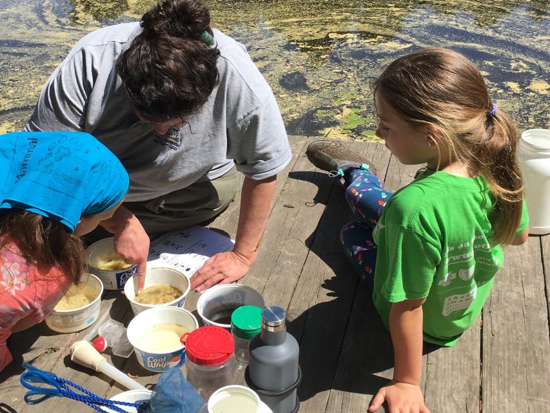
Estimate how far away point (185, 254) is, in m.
2.27
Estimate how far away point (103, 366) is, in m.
1.72
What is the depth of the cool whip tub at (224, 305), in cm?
190.9
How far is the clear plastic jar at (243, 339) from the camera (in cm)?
156.7
